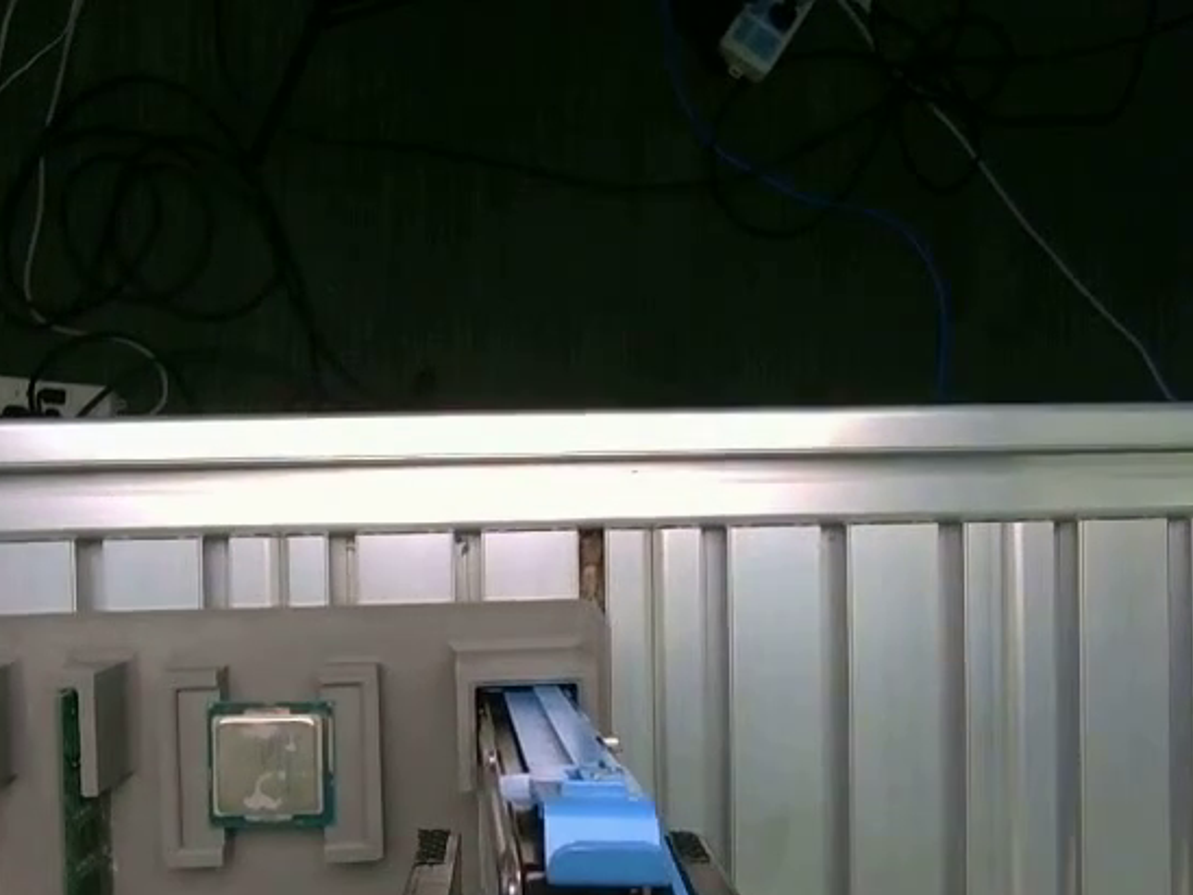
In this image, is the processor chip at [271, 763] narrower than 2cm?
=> No.
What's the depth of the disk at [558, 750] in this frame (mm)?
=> Around 175mm.
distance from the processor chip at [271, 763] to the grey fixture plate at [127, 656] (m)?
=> Around 0.056m.
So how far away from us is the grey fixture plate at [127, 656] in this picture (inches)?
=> Around 10.2in.
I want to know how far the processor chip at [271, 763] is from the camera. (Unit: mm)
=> Around 252mm.
